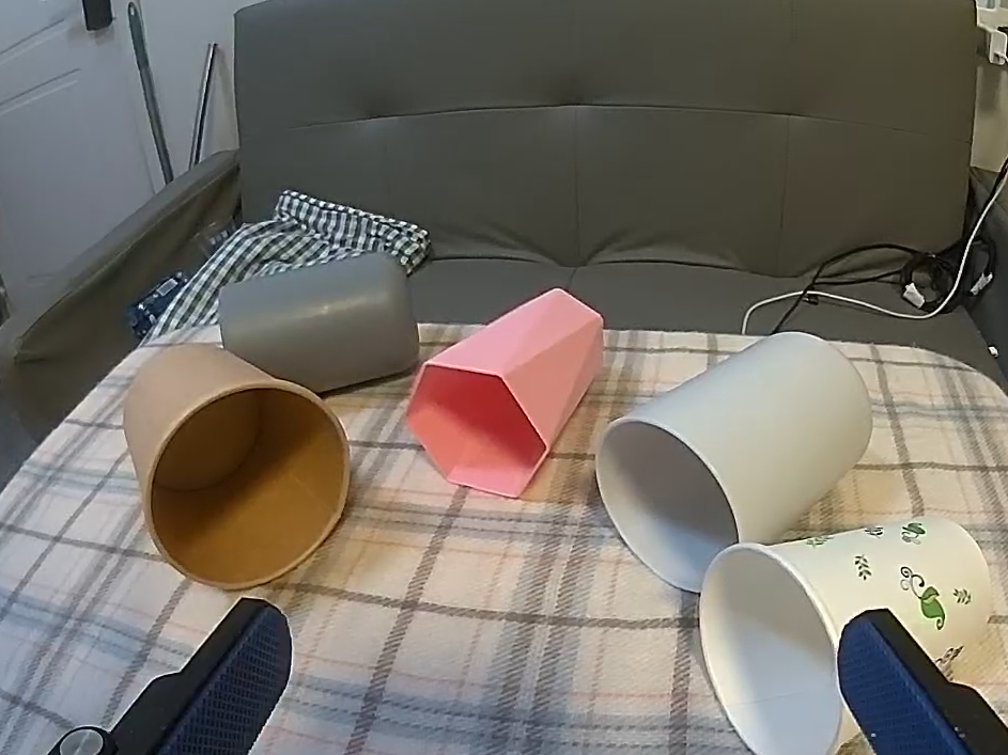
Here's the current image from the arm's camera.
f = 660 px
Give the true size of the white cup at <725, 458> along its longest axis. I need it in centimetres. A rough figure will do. 12 centimetres.
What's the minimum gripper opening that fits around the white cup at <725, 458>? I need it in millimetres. 63 millimetres.
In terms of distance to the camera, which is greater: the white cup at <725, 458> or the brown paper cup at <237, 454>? The brown paper cup.
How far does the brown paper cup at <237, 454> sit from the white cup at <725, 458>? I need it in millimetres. 232 millimetres.
